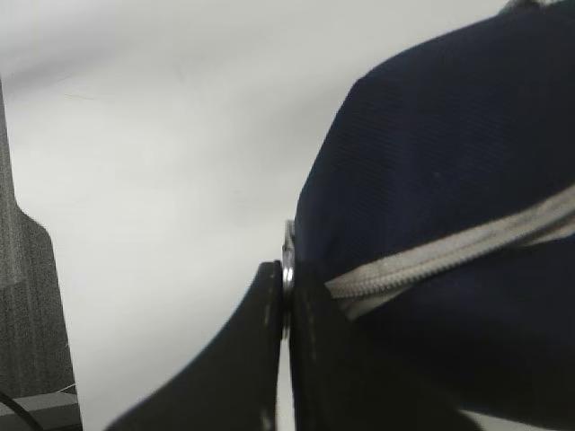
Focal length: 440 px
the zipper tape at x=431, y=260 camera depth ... 10 centimeters
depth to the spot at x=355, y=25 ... 50 centimeters
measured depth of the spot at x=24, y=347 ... 112 centimeters
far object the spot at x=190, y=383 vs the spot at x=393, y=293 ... the spot at x=393, y=293
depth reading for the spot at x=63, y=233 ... 38 centimeters
